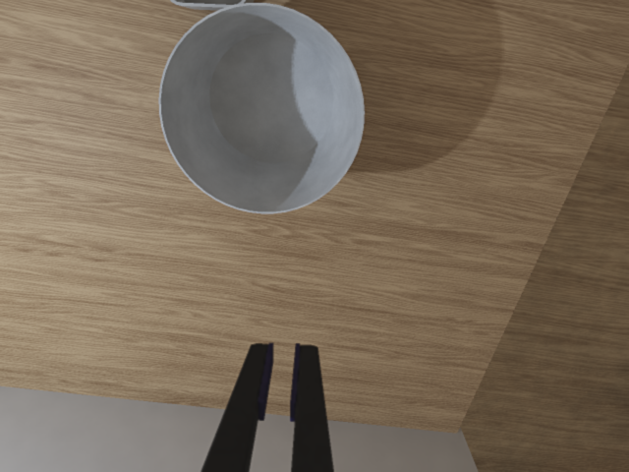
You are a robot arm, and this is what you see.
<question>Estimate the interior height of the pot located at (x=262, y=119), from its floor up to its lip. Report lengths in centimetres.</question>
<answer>11.3 cm</answer>
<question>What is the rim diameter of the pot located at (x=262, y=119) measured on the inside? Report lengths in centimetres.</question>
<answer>18.1 cm</answer>
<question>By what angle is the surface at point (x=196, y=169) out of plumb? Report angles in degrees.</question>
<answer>4 degrees</answer>
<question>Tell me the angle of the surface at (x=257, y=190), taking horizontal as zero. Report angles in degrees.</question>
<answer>81 degrees</answer>
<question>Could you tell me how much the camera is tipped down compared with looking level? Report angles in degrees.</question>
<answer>64 degrees</answer>
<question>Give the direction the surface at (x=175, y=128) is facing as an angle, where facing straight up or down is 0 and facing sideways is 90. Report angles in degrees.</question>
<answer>85 degrees</answer>
